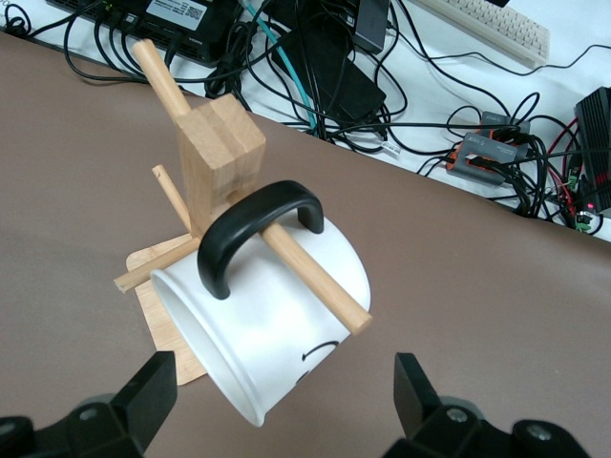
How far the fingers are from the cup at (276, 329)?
Measured from the fingertips, the cup at (276, 329) is 0.020 metres away.

